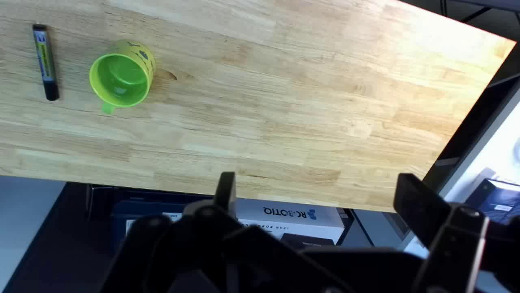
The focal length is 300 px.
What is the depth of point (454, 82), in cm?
69.3
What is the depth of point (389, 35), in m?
0.601
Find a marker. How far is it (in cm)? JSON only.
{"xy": [45, 62], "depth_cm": 50.0}
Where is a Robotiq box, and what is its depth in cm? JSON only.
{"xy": [288, 213], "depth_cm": 110.0}
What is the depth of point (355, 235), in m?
1.607
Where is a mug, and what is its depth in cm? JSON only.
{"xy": [122, 81], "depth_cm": 53.5}
